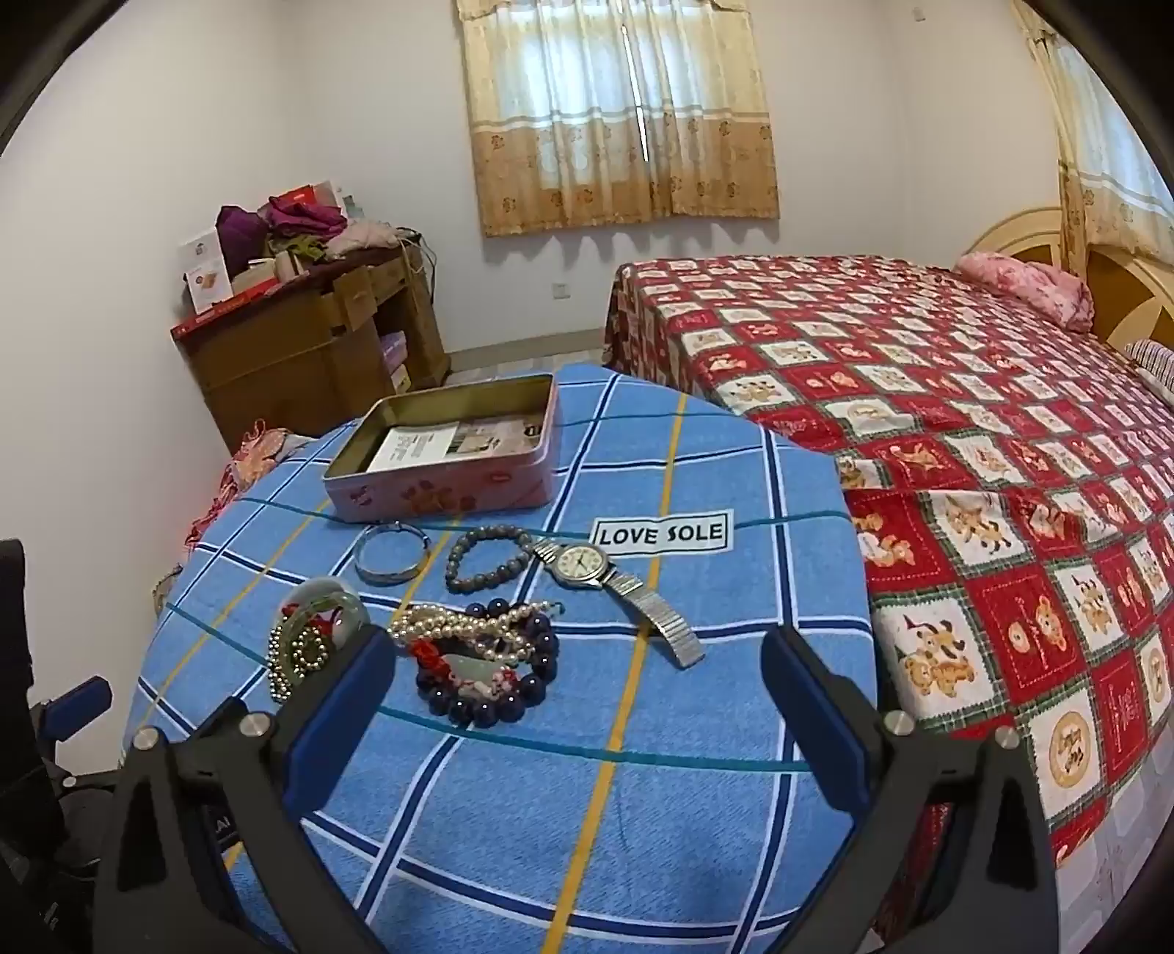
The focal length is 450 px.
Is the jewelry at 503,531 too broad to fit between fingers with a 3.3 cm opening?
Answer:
Yes
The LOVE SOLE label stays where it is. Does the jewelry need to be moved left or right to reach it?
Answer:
right
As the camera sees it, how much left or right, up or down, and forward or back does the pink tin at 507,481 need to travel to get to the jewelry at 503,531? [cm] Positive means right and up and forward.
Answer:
(-0.1, -3.7, -1.4)
